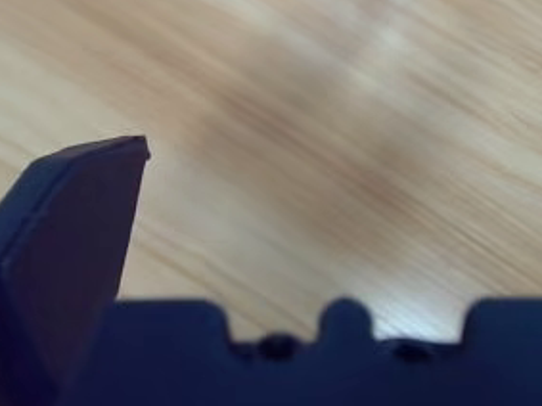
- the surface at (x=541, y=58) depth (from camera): 28.2 centimeters
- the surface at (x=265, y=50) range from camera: 29.9 centimeters
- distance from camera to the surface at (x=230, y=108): 29.8 centimeters
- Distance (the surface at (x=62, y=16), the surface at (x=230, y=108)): 10.3 centimeters
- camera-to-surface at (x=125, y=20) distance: 30.8 centimeters
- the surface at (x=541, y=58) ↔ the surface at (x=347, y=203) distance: 12.9 centimeters
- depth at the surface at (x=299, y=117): 29.3 centimeters
